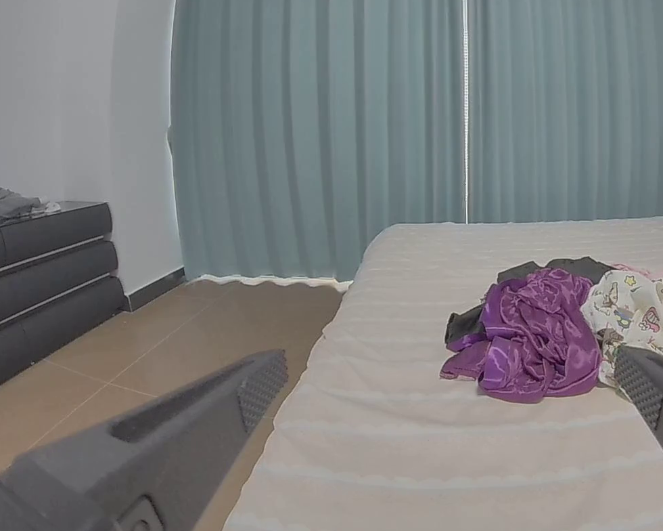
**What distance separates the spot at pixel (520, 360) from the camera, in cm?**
Approx. 45.2 cm.

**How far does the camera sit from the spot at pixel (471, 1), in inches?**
Approx. 52.0 in.

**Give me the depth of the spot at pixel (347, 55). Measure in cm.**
Approx. 159.8 cm.

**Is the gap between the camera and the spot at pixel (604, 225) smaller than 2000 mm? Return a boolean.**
True

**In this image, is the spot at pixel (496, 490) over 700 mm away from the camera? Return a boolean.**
False

